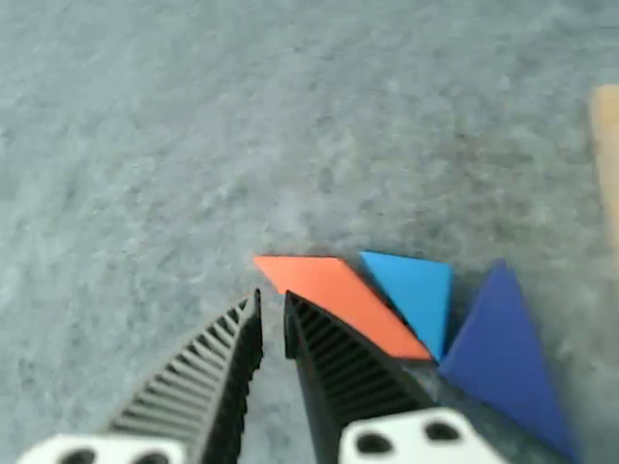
**Camera-to-dark blue triangle at pixel (503, 357) range (millimetres)?**
142

**Compute the depth of the orange parallelogram at pixel (339, 300) in camera coordinates. Answer in millimetres.**
157

**Depth check: which is nearer the camera, the light blue triangle at pixel (415, 289) or the point at (564, 55)?**
light blue triangle at pixel (415, 289)

**Which is further into the scene, the point at (252, 204) or the point at (539, 329)?**
point at (252, 204)

**Need depth of the point at (121, 181) from the camera. Answer in millimetres.**
200

**Along the viewing direction, how far away is the point at (324, 37) (millimetres)?**
205

